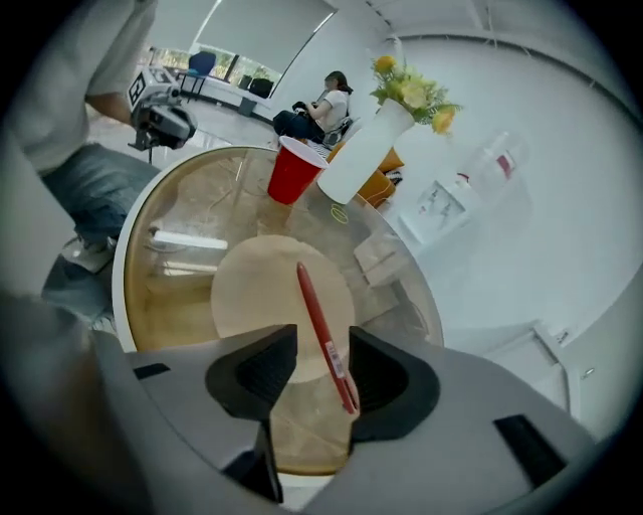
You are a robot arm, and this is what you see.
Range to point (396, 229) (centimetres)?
Roughly 86.9 centimetres.
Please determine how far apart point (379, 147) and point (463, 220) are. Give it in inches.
That's roughly 27.5 inches.
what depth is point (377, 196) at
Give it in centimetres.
That's 123.7 centimetres.
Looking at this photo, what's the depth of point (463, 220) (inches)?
Approximately 23.9 inches.
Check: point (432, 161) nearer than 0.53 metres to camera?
No
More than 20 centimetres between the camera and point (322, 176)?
Yes
